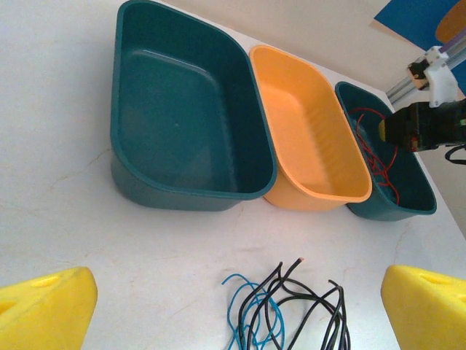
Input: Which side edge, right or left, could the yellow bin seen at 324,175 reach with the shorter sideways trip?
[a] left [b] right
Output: b
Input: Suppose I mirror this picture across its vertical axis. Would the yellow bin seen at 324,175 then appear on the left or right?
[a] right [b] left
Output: b
